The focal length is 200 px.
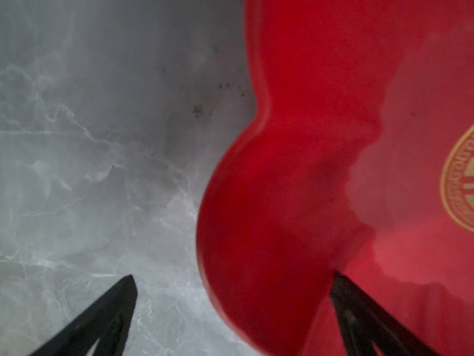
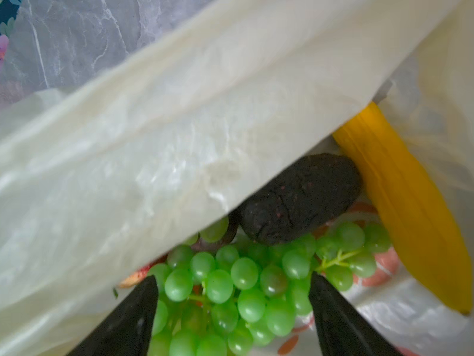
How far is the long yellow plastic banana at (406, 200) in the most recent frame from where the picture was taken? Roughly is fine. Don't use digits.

Twelve centimetres.

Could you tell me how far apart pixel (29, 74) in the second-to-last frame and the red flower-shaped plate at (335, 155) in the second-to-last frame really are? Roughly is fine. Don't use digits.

Sixteen centimetres.

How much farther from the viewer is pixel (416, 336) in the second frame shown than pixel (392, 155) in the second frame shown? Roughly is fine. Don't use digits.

Two centimetres.

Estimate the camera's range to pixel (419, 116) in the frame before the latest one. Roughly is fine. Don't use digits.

Nine centimetres.

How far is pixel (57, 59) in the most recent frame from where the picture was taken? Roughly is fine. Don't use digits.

Twenty-eight centimetres.

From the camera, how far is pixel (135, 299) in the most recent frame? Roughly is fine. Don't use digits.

Seven centimetres.

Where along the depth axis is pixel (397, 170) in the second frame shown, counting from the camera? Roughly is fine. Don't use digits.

Twelve centimetres.

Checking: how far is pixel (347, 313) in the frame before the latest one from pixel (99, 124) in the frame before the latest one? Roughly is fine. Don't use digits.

Fifteen centimetres.

